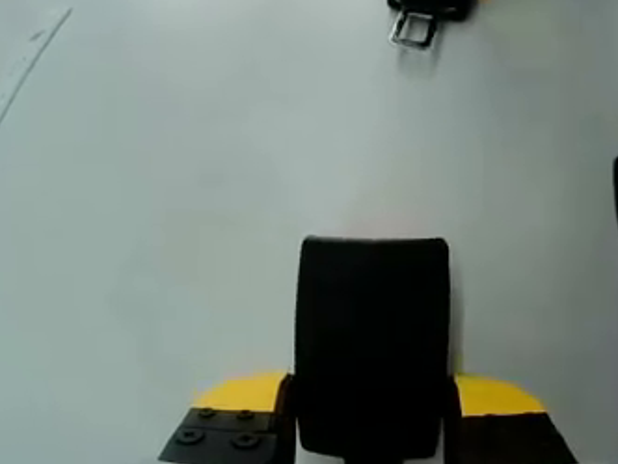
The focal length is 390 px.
camera-nearest of the surface at (438,123) and the surface at (512,297): The surface at (512,297).
distance camera to the surface at (280,306): 15 cm.
the surface at (403,114) camera distance: 17 cm.
the surface at (252,217) distance from viewpoint: 17 cm.
the surface at (583,118) depth: 15 cm.
the surface at (177,394) distance to camera: 15 cm.
